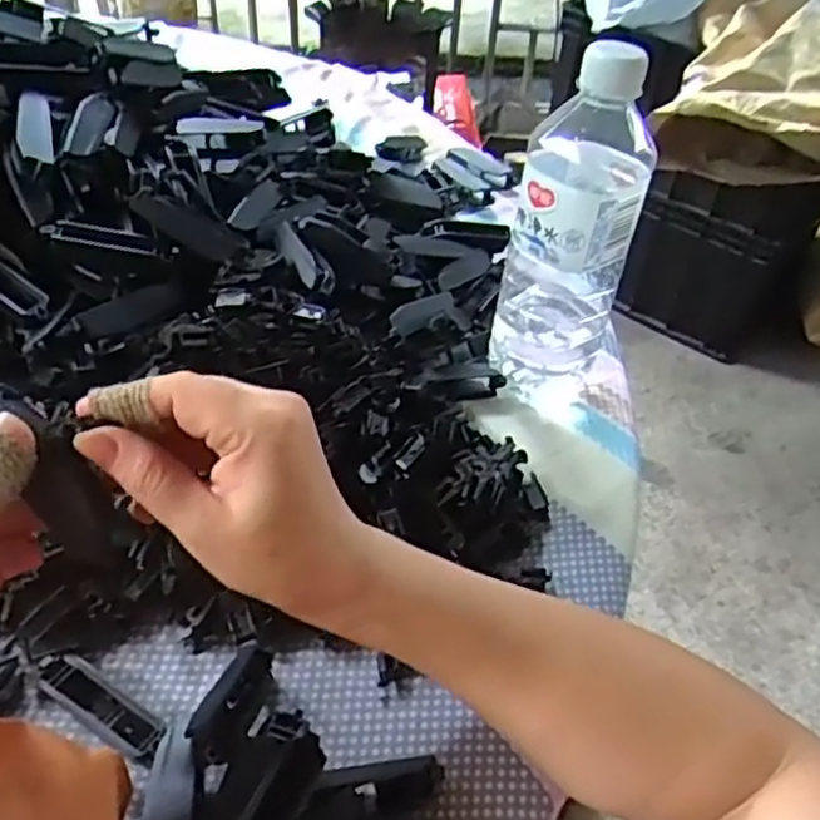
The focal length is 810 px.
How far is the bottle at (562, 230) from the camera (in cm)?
46.3
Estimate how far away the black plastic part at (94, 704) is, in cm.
34.9
